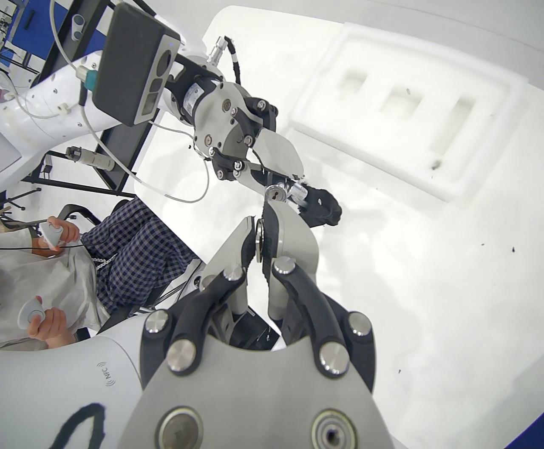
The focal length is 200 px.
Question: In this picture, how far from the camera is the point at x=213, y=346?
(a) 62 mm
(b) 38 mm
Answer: a

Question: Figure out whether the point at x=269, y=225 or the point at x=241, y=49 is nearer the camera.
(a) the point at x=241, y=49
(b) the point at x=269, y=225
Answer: b

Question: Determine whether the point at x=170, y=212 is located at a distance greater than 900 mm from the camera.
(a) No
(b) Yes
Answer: a

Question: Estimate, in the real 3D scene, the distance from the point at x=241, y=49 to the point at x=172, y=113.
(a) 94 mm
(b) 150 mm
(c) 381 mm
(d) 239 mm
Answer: c

